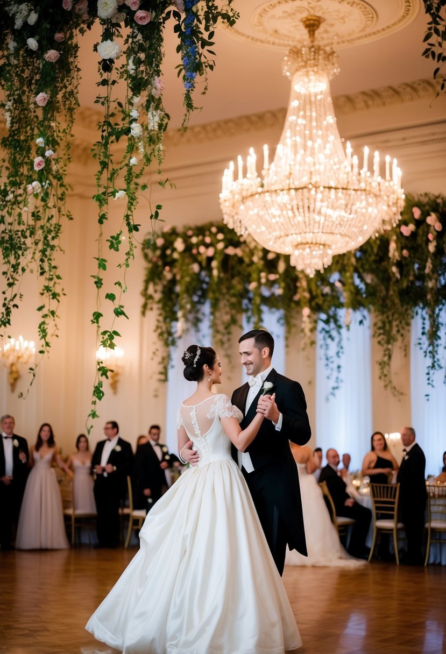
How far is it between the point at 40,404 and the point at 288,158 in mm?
5607

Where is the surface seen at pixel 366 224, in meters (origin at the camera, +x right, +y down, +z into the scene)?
(1.36, -0.98, 7.93)

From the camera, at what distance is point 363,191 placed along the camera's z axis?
25.3 feet

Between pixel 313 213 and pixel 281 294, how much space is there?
3.13 metres

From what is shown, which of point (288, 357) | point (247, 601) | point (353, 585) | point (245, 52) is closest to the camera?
point (247, 601)

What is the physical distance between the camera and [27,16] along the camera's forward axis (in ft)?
14.2

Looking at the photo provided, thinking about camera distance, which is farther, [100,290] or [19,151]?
[100,290]

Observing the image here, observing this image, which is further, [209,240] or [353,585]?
[209,240]

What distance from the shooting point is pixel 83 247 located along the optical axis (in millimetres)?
12445

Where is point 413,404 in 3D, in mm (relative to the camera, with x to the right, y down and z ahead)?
(2308, 936, 10102)

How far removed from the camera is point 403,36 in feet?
28.3

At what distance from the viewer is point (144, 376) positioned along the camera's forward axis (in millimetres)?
11906

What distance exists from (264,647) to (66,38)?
325cm

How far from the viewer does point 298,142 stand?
7.84 m

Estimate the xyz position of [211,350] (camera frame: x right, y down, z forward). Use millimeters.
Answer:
(-66, 133, 4629)

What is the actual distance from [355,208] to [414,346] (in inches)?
116

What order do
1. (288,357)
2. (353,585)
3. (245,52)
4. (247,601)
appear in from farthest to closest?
(288,357) > (245,52) > (353,585) > (247,601)

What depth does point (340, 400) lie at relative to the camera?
10633 mm

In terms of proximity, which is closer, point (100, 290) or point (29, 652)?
point (29, 652)

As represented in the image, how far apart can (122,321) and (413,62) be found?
17.5ft

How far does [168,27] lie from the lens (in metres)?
8.69

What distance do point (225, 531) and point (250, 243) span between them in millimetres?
6690

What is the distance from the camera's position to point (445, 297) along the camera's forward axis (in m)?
9.62
